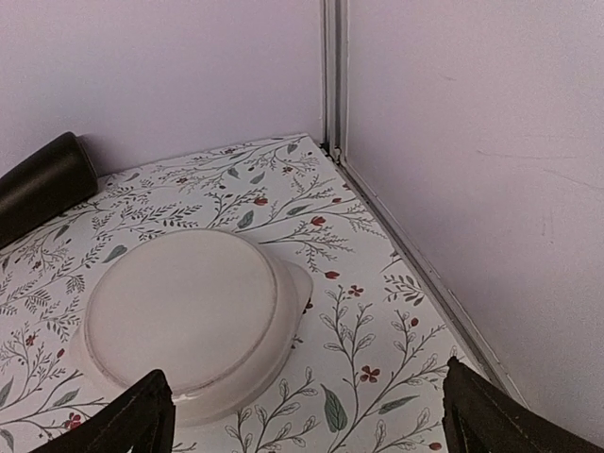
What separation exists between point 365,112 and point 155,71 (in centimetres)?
29.8

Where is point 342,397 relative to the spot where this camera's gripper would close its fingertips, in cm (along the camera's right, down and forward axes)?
(2.4, 6.2, 9.7)

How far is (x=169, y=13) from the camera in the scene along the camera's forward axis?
0.34 metres

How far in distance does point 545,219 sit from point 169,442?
0.792 feet

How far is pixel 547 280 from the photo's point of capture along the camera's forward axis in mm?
179

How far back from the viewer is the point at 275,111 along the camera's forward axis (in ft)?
1.56

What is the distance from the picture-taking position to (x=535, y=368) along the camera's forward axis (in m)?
0.19

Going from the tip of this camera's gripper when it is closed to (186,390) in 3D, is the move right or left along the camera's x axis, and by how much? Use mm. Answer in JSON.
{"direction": "left", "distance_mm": 73}

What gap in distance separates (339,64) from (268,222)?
0.869ft

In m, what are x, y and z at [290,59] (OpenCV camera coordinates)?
(-0.019, -0.242, 0.431)

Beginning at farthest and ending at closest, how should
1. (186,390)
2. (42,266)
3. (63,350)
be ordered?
(42,266) > (63,350) > (186,390)

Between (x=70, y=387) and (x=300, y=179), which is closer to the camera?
(x=70, y=387)

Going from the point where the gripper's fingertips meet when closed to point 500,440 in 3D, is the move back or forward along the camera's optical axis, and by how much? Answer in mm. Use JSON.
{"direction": "back", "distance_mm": 36}

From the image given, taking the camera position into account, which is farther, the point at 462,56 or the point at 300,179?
the point at 300,179

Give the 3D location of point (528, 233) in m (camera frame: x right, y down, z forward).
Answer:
(0.162, 0.007, 0.194)

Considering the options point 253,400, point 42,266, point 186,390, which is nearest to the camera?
point 186,390

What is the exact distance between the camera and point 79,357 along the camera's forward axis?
20.6 cm

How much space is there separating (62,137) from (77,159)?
0.05 metres

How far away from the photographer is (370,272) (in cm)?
27.6

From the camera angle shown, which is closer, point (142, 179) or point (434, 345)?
point (434, 345)

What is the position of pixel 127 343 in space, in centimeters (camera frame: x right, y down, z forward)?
(-12.4, 8.3, 19.3)

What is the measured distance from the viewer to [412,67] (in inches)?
11.17

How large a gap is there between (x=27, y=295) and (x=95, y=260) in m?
0.09

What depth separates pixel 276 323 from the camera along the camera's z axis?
21.0 cm

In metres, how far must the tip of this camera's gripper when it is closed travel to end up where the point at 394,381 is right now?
0.13

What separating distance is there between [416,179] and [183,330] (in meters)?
0.27

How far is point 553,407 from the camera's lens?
0.17 meters
